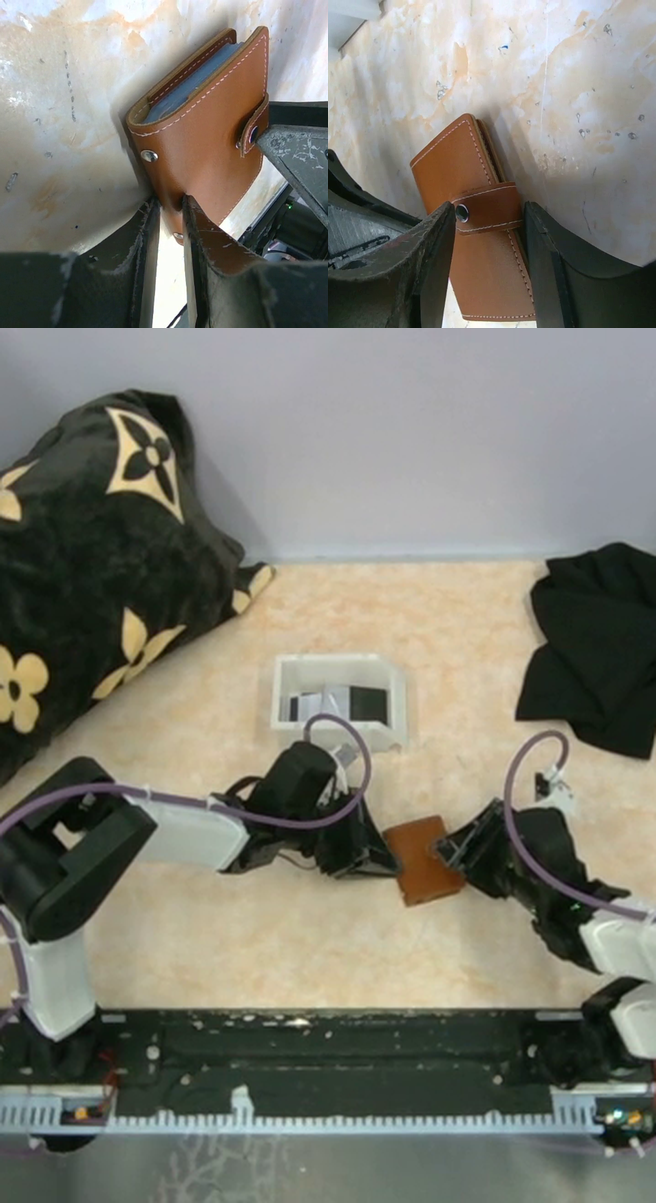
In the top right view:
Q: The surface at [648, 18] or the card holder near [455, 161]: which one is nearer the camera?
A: The surface at [648, 18]
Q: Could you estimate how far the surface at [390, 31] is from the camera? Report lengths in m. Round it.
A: 0.22 meters
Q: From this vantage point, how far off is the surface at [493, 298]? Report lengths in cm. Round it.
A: 16 centimeters
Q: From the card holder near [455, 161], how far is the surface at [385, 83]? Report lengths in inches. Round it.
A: 5 inches
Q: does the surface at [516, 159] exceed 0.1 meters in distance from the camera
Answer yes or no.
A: Yes
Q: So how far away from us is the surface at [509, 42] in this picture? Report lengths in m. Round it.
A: 0.15 meters
